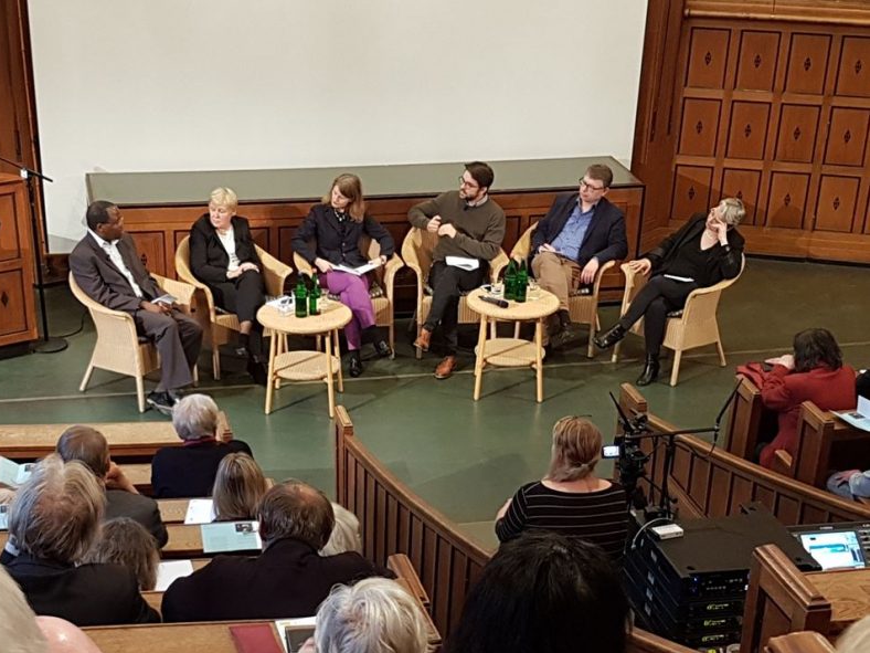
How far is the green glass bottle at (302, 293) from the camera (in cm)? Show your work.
Endpoints: (300, 274), (300, 317)
Physical size: about 24.8 cm
Size in pixels = 317 - 274 = 43 px
Focal length: about 1180 px
Distance from the camera = focal length * physical size / size in pixels = 1180 * 24.8 / 43 = 680.6 cm
